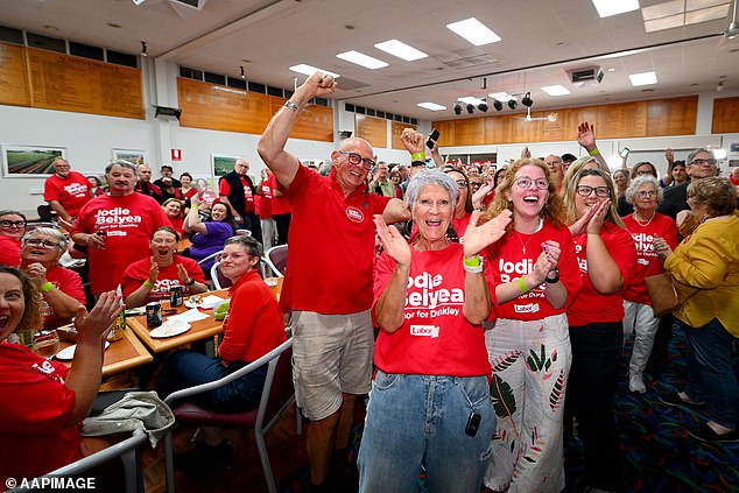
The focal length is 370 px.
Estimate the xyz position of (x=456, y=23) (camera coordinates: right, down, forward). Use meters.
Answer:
(1.50, -3.84, 6.44)

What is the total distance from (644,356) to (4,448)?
4123mm

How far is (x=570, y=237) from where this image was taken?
184cm

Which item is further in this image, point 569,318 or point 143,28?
point 143,28

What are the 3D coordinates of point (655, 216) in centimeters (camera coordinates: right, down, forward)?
(235, -25, 307)

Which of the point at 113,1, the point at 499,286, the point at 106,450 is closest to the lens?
the point at 106,450

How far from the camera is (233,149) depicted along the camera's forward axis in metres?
10.2

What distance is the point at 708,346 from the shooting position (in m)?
2.62

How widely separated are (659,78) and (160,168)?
41.7ft

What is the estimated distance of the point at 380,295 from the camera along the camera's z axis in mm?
1434

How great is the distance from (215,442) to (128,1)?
6.41 m

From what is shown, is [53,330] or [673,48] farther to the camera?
[673,48]

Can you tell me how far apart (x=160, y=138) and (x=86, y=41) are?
2147mm

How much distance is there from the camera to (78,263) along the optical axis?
3748mm

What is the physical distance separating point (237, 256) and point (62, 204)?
5120mm

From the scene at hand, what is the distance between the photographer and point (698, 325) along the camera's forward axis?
103 inches

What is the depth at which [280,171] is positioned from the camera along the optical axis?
195 centimetres

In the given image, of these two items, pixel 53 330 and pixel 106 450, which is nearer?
pixel 106 450

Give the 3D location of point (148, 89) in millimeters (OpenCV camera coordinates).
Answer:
(-5080, -3619, 8578)

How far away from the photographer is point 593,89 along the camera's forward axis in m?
10.7

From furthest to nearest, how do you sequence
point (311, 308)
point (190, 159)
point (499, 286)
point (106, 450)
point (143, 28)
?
1. point (190, 159)
2. point (143, 28)
3. point (311, 308)
4. point (499, 286)
5. point (106, 450)

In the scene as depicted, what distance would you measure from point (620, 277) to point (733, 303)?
1.37m

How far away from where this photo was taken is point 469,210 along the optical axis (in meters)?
3.12
